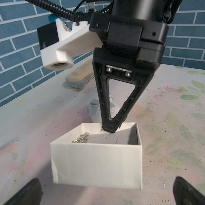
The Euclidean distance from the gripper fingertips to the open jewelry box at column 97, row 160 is 15 millimeters.
